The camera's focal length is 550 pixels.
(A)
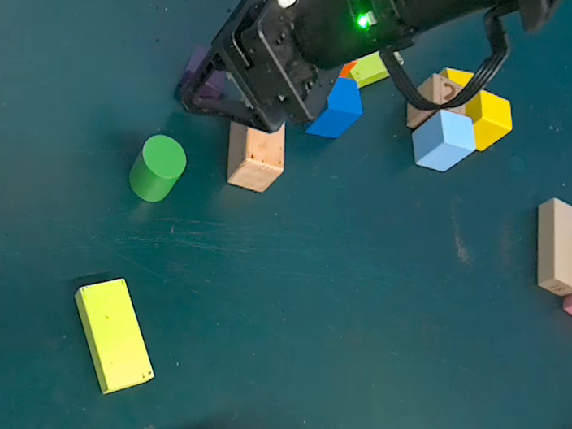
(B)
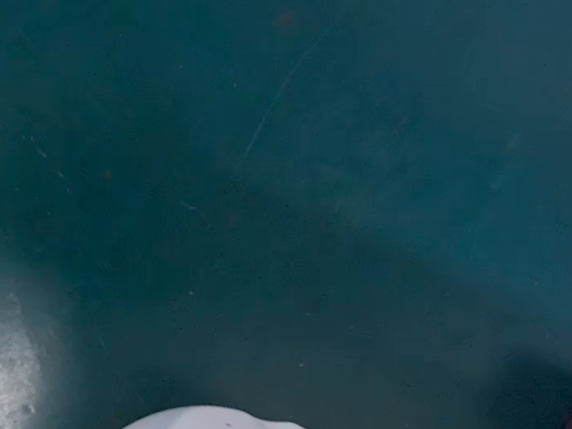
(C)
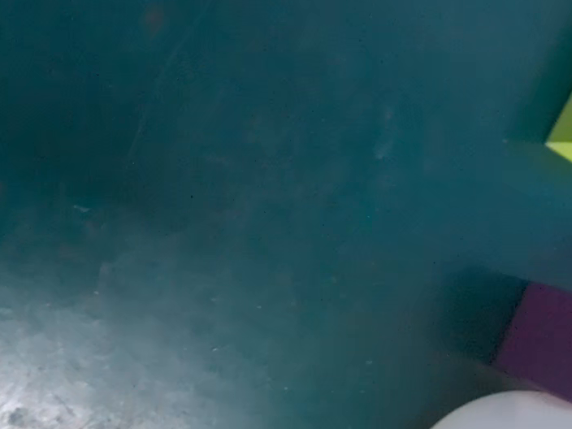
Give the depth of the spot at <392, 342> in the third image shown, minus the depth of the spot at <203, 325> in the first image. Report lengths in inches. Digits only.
-6.1
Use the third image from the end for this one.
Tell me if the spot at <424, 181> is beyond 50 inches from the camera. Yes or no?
No
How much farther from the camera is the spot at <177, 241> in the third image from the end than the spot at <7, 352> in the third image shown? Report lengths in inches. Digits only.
9.1
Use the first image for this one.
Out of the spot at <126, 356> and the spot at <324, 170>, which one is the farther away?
spot at <324, 170>
